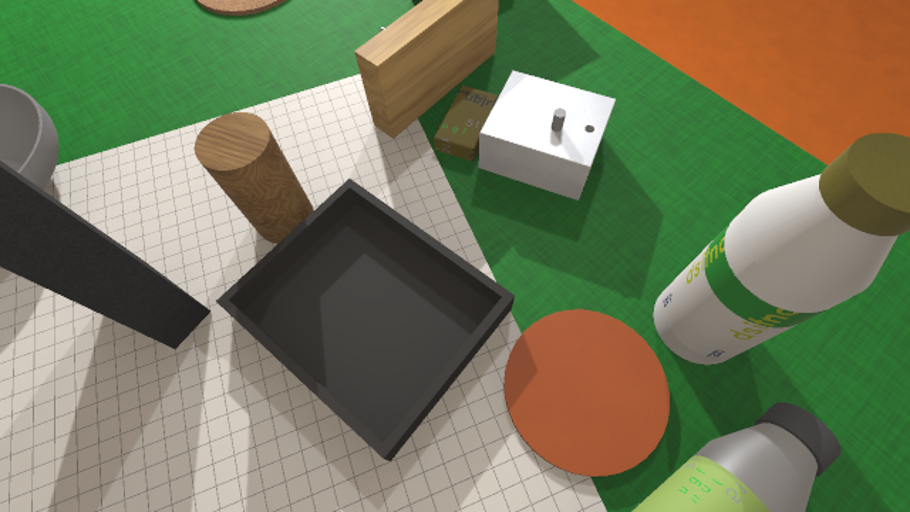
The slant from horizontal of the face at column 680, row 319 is 90 deg.
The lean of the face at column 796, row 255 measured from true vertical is 22 deg.
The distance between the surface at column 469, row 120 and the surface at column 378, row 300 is 13.9 centimetres.
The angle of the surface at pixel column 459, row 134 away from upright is 90 deg.
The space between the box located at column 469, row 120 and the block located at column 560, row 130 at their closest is 0.5 centimetres.
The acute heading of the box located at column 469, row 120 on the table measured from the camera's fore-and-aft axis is 25 deg.
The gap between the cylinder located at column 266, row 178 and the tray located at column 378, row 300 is 0.7 centimetres.
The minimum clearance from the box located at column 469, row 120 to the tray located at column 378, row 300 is 6.2 centimetres.
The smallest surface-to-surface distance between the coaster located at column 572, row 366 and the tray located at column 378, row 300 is 1.4 centimetres.
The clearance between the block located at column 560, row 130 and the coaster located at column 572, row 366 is 7.8 centimetres.
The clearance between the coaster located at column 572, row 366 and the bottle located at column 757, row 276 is 1.1 centimetres.
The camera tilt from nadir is 27 deg.
